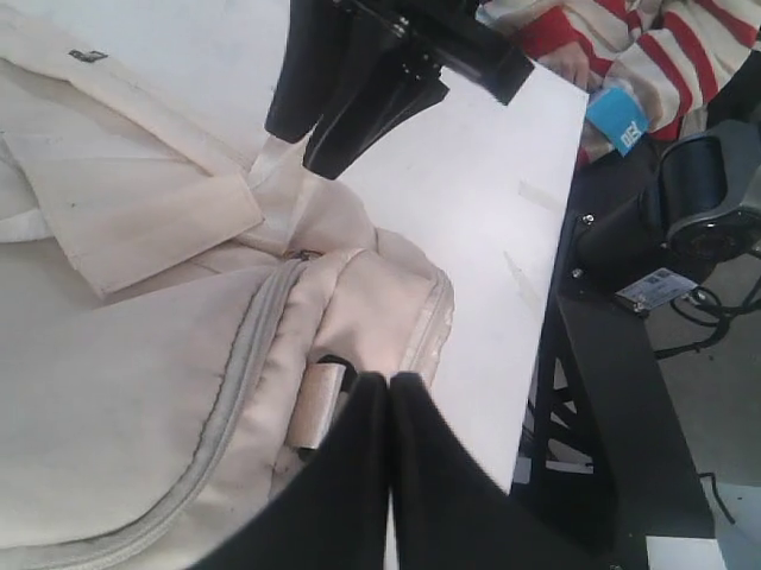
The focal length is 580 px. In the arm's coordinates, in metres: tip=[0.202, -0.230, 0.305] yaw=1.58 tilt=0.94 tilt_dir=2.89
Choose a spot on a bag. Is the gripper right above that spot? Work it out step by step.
Bag: pixel (199, 290)
Where the gripper would land: (223, 541)
Gap right in the picture ≈ -0.039 m
Gap up in the picture ≈ 0.085 m
Picture right, in the arm's axes = (cos(yaw), sin(yaw)) = (cos(1.58), sin(1.58)) = (-0.009, 1.000)
Picture up, in the arm's axes = (-sin(yaw), cos(yaw)) = (-1.000, -0.009)
Move = gap right * picture right + gap up * picture up = -0.039 * (-0.009, 1.000) + 0.085 * (-1.000, -0.009) = (-0.085, -0.040) m
Target = tip + move = (0.202, -0.230) + (-0.085, -0.040) = (0.117, -0.270) m
Length of the move = sqrt((-0.085)^2 + (-0.040)^2) = 0.094 m
Lined up (within 0.02 m)? 0.094 >= 0.02, so no
